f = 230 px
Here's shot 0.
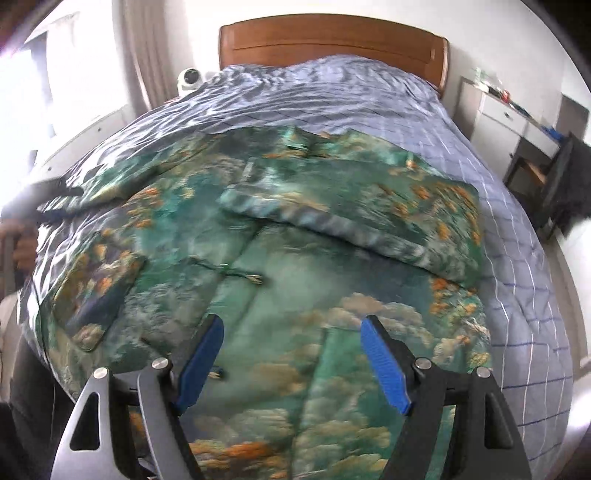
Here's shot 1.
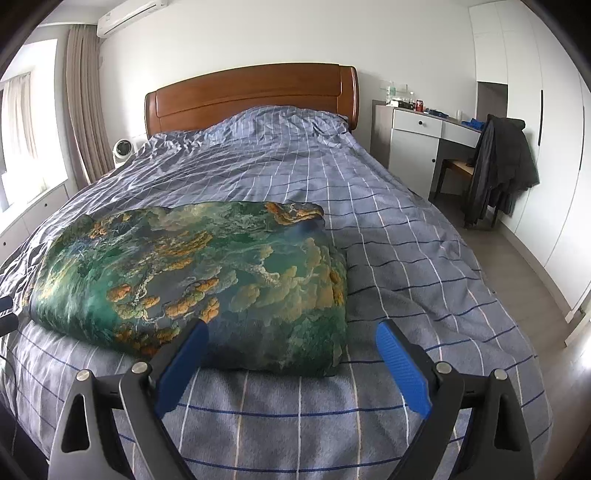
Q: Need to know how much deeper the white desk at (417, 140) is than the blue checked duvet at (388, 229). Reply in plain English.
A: The gap is 0.911 meters.
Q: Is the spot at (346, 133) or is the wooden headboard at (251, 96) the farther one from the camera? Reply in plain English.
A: It's the wooden headboard at (251, 96).
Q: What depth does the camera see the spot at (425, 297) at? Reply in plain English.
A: It's roughly 0.269 meters from the lens.
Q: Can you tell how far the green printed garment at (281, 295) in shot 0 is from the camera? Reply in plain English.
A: I'd estimate 0.193 meters.
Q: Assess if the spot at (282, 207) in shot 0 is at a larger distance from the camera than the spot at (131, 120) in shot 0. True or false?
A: false
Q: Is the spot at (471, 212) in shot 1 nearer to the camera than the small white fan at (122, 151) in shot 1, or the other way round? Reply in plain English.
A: The spot at (471, 212) in shot 1.
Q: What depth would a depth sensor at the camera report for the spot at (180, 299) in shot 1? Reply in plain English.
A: That's 0.196 meters.
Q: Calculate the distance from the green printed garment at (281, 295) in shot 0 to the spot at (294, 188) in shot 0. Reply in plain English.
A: Somewhere around 0.142 meters.
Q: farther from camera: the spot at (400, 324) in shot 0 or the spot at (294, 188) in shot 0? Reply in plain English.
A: Probably the spot at (294, 188) in shot 0.
